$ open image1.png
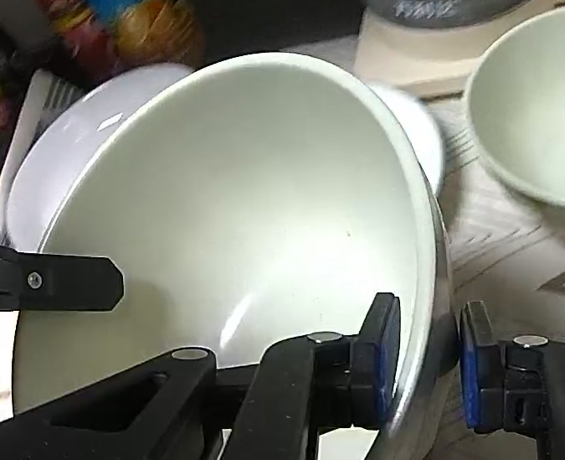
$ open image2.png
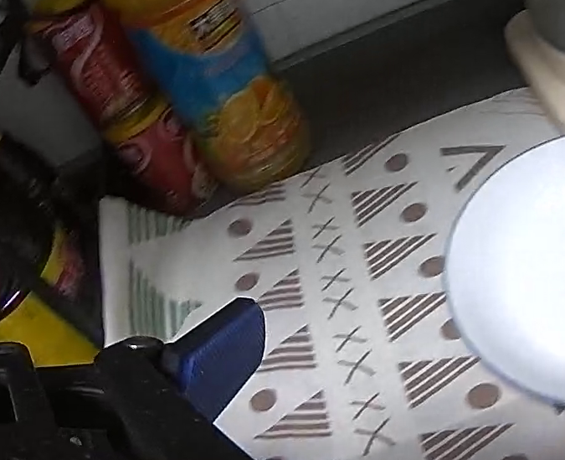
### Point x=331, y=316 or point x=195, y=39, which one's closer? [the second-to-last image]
point x=331, y=316

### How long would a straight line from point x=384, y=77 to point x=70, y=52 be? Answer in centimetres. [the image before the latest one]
34.1

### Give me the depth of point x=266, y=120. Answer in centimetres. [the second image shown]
44.5

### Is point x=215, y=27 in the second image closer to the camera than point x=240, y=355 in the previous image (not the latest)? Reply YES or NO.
NO.

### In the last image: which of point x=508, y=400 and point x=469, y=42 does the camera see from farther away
point x=469, y=42

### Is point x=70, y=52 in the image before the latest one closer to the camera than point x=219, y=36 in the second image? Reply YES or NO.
NO.

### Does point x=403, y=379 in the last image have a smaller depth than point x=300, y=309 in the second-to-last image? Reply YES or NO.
NO.

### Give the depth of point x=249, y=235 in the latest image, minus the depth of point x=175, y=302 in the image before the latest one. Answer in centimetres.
24.6

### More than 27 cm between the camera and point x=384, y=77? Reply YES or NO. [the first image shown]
YES.

